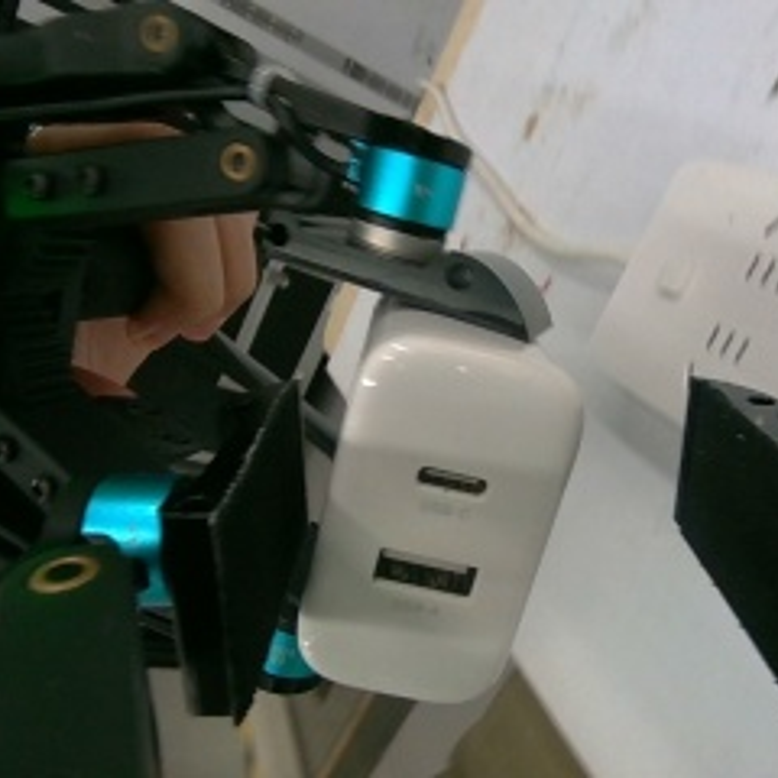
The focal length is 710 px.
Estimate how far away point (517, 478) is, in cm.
7.9
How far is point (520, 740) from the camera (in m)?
0.450
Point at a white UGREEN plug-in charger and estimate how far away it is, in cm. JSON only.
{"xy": [461, 429], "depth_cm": 7.7}
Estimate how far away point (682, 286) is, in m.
0.247
